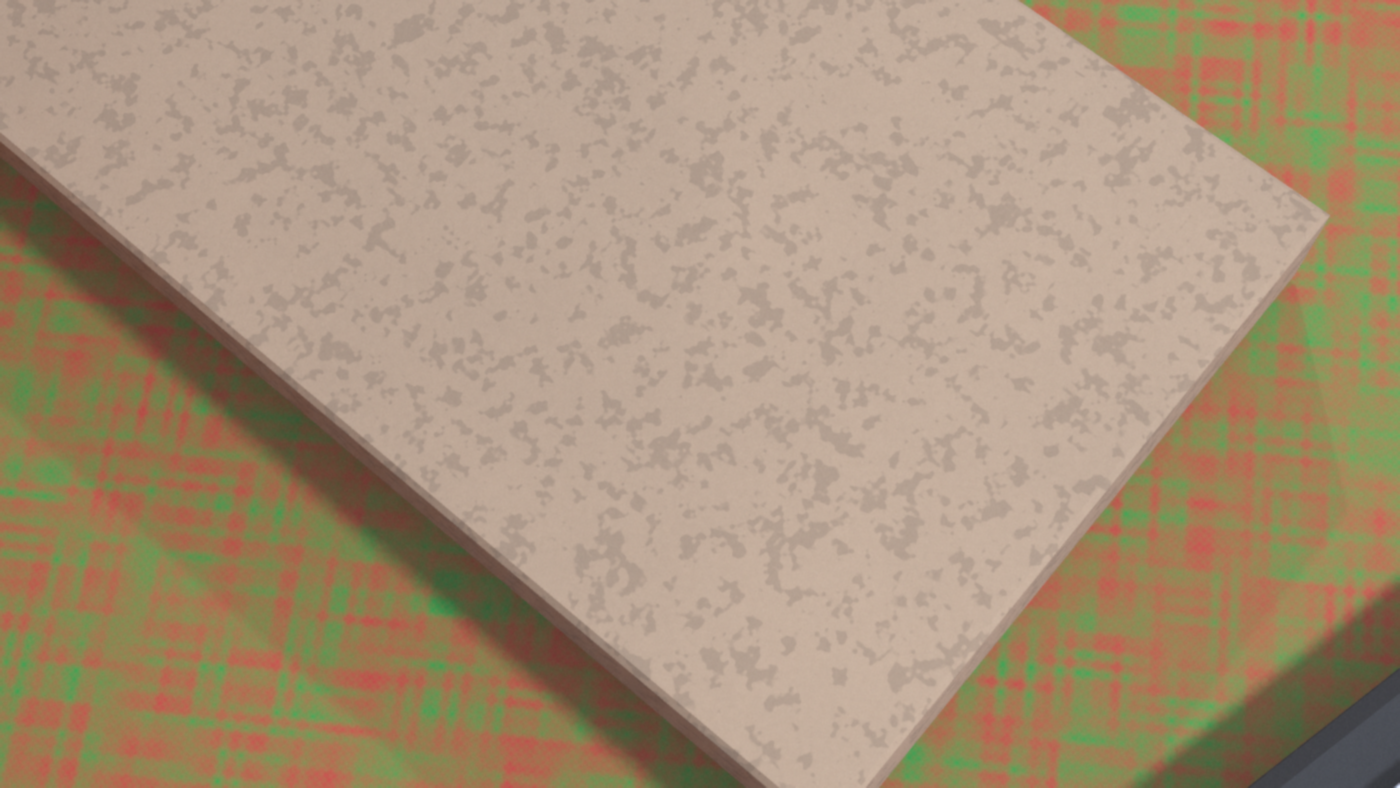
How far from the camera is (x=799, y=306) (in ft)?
0.793

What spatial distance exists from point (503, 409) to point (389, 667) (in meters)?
0.038

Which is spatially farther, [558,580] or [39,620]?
[39,620]

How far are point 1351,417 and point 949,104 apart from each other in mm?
65

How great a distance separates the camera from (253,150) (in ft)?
0.828

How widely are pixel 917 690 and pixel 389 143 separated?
9.4cm

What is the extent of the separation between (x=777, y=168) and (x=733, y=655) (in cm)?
6.1

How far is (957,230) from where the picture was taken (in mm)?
244

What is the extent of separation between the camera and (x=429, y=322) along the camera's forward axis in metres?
0.244

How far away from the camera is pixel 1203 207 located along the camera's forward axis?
0.243 metres

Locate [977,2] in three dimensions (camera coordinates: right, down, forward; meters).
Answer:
(0.035, -0.049, 0.253)

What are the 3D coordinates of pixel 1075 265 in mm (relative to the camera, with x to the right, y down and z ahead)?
(45, -15, 241)

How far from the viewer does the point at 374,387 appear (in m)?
0.241

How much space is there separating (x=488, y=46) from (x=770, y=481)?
6.8 centimetres

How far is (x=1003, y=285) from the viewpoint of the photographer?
24.1 centimetres

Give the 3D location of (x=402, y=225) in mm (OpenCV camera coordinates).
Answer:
(-37, -21, 248)

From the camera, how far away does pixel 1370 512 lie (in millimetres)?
250

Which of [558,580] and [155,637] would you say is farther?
[155,637]

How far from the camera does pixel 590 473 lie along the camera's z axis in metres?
0.236

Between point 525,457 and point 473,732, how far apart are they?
37 millimetres
